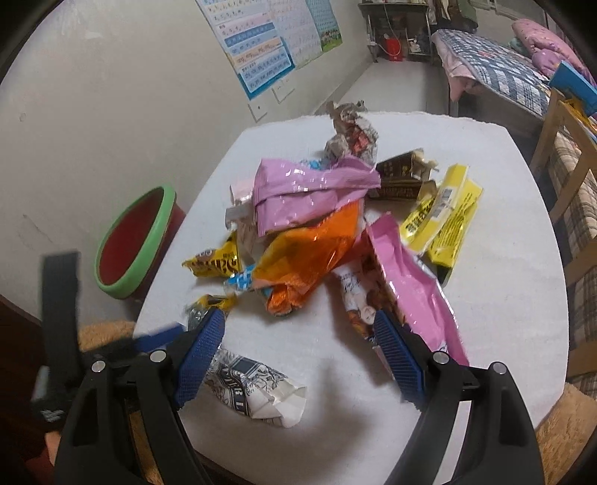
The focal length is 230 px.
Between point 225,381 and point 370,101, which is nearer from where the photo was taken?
point 225,381

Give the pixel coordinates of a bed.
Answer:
(496, 67)

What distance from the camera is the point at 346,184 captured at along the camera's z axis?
0.192m

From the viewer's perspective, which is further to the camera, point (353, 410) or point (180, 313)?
point (180, 313)

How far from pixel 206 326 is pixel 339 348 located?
126 millimetres

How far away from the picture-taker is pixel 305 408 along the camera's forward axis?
0.161 meters

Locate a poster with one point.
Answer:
(261, 48)

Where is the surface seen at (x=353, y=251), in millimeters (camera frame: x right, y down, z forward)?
(44, 0, 182)

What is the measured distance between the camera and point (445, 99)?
3.408ft

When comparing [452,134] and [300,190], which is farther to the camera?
[452,134]

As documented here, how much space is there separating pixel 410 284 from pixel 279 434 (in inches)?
6.59

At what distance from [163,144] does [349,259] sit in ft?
2.083

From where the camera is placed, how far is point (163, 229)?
0.311m

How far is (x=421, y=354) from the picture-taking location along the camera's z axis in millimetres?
72

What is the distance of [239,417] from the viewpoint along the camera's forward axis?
0.555ft

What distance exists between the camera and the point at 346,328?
0.188 meters

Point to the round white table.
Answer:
[485, 261]

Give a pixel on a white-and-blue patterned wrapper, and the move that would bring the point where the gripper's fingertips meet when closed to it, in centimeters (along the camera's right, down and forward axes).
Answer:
(241, 280), offset (-5.3, -1.1, 7.0)

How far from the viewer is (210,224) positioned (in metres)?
0.314

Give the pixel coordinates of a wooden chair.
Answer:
[546,135]

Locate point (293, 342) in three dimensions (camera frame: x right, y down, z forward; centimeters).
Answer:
(-0.5, 8.2, 19.6)

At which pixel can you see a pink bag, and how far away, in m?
(309, 186), 0.177 m

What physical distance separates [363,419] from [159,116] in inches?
30.04
